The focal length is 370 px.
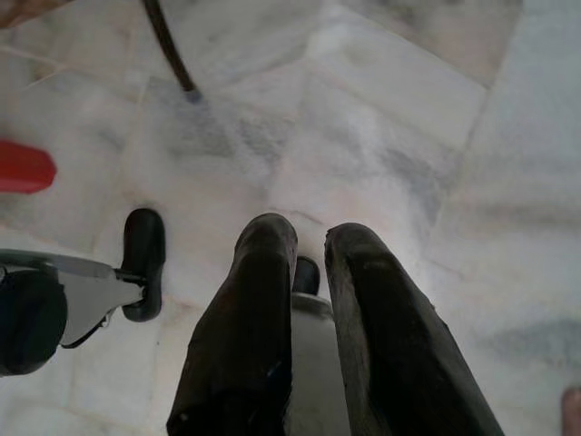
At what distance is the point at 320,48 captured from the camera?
0.642 m

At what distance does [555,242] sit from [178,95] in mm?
712

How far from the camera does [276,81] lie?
64.8cm

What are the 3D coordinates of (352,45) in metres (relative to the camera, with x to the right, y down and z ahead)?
(0.112, -0.294, 0.639)

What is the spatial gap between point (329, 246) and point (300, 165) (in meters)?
0.562

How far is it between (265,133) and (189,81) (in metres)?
0.153

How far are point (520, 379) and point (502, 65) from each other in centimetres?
55.1

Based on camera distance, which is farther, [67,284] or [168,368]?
[168,368]

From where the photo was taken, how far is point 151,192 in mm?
664

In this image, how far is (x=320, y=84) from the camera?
64.5 centimetres

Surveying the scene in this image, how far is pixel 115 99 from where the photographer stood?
664 millimetres

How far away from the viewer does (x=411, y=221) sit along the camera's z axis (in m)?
0.646

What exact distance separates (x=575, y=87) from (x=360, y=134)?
0.371 m

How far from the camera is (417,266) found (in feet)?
2.127

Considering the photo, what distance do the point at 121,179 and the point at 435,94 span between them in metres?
0.579

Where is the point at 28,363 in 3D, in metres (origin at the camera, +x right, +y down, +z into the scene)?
(-0.230, 0.132, 0.324)

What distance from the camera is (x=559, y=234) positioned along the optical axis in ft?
2.074

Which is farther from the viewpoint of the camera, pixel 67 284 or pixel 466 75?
pixel 466 75

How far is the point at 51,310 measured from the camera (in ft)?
1.134

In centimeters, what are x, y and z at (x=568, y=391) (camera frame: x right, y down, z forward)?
(49.1, 30.9, 64.1)
